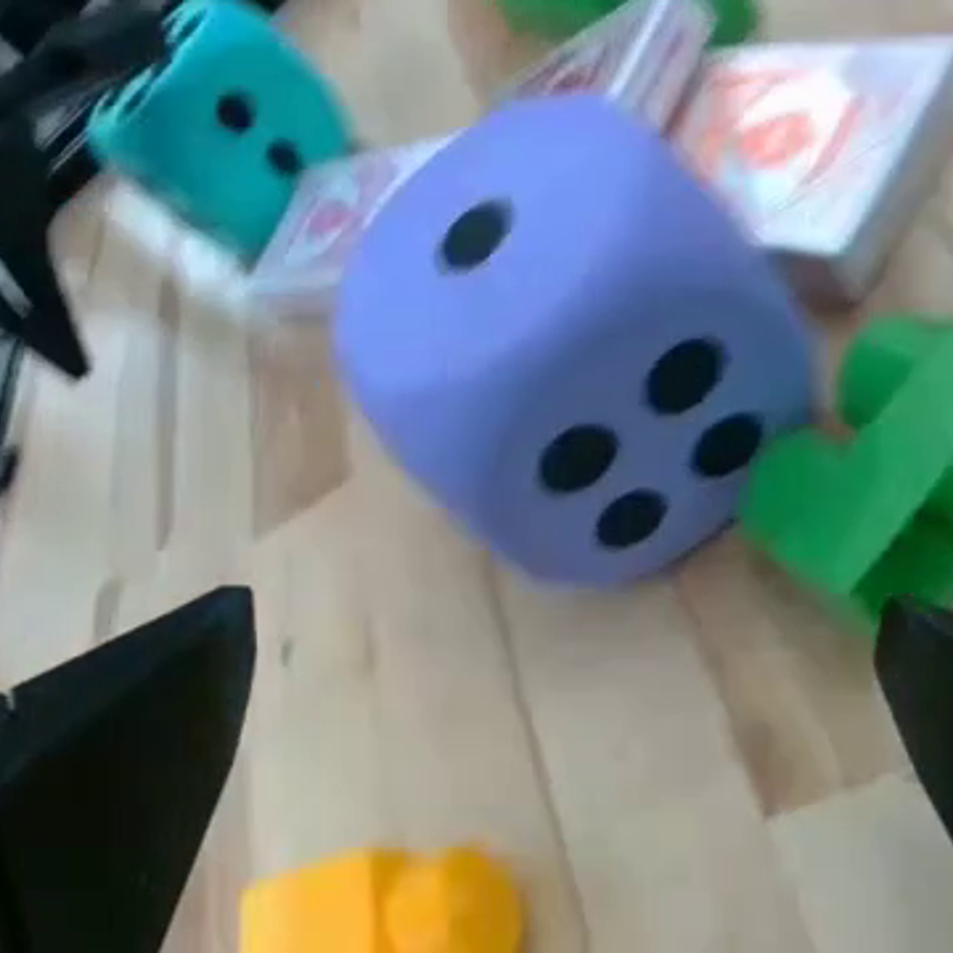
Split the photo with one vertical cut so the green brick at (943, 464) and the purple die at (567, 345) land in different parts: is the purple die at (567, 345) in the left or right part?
left
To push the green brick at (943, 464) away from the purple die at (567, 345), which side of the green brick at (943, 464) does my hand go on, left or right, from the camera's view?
left
